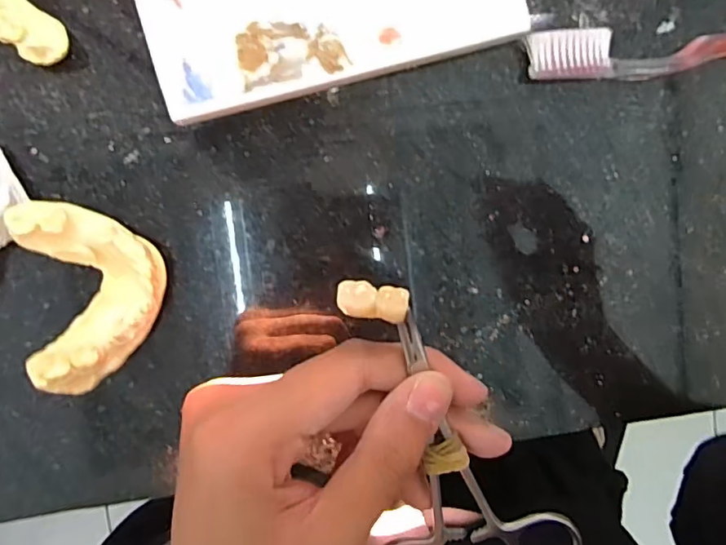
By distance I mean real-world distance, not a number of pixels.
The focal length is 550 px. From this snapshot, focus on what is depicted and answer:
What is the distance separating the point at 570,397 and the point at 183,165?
0.674ft

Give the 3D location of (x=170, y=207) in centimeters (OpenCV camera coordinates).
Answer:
(-8.2, -2.8, 23.3)

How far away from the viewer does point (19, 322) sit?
0.757ft

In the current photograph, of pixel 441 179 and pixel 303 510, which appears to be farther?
pixel 441 179

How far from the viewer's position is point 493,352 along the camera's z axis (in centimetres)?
25.5

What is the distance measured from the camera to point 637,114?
0.252m

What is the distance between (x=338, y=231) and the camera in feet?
0.793

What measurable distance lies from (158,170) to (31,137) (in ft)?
0.168

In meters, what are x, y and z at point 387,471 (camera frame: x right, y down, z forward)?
(0.007, 0.055, 0.152)

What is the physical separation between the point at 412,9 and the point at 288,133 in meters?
0.072

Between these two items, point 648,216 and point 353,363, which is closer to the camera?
point 353,363

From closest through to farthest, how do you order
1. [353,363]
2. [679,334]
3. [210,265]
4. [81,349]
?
[353,363] < [81,349] < [210,265] < [679,334]

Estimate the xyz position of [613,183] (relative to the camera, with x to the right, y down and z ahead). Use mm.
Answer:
(116, -41, 253)

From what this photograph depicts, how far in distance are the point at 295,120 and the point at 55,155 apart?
0.327 feet

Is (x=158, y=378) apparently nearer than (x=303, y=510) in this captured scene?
No

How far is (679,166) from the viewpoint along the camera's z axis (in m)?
0.256

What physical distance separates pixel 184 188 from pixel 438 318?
0.125 metres

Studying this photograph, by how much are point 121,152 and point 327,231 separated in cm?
9.2

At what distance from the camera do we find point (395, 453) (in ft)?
0.502

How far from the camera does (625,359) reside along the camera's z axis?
26.1cm

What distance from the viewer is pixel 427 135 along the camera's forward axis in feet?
0.794

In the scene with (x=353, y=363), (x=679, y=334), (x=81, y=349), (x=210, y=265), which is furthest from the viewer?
(x=679, y=334)

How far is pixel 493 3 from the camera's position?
0.229 m
